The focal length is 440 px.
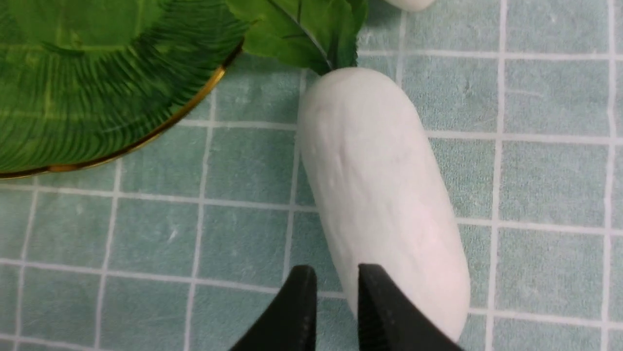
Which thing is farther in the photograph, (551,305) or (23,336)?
(23,336)

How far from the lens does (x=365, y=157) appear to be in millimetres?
164

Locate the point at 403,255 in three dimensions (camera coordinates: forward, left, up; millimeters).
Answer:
(159, -30, -26)

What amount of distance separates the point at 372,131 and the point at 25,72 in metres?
0.20

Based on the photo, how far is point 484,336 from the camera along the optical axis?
7.90 inches

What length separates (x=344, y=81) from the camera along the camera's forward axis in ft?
0.59

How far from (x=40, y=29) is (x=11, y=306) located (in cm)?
15.3

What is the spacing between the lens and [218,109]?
230mm

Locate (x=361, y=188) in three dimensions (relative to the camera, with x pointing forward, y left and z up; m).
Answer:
(0.163, -0.015, -0.002)

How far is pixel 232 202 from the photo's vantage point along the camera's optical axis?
22.3 centimetres

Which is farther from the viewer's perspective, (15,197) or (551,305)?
(15,197)

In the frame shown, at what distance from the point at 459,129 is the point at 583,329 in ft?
0.34

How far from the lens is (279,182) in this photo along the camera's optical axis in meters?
0.22

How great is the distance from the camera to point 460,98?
0.21m

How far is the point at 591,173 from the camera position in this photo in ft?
0.66

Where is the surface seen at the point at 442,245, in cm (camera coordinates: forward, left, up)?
(16.5, -4.5, -2.3)

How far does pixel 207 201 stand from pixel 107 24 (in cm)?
11.5

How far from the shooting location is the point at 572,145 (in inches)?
7.99

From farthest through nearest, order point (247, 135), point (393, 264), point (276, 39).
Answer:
point (247, 135) → point (276, 39) → point (393, 264)

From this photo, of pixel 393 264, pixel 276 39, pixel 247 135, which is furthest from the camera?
pixel 247 135

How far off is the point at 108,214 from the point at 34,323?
2.71 inches

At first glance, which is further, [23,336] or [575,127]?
[23,336]

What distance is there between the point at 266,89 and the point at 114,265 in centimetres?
12.0
